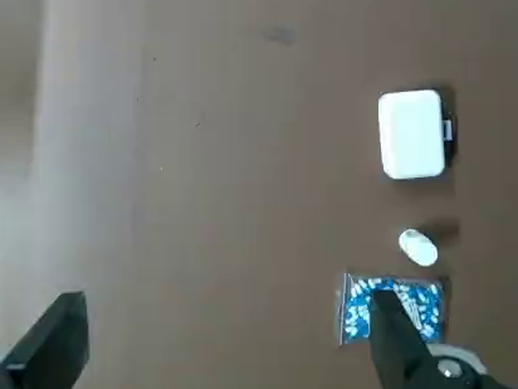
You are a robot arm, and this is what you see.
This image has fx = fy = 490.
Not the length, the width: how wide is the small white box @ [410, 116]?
Looks like 8.0 centimeters.
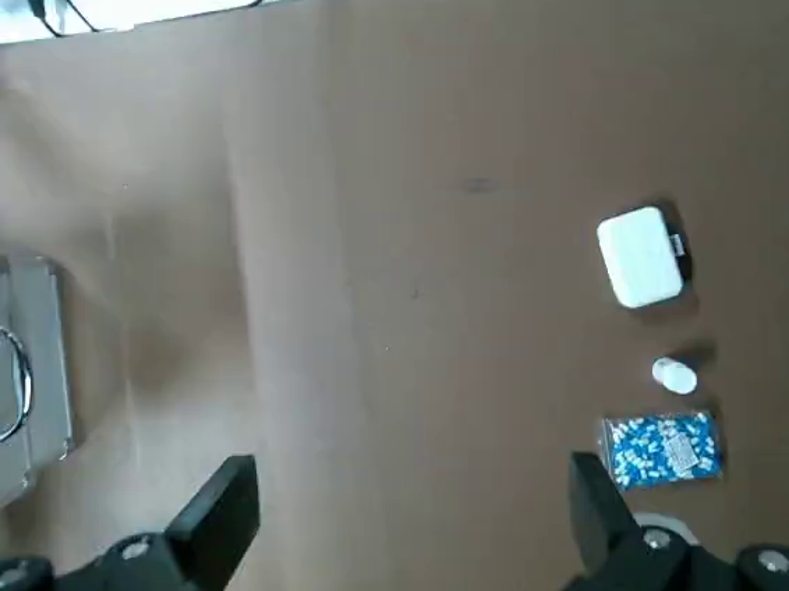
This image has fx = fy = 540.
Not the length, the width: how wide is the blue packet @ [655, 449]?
Looks like 8.2 centimeters.
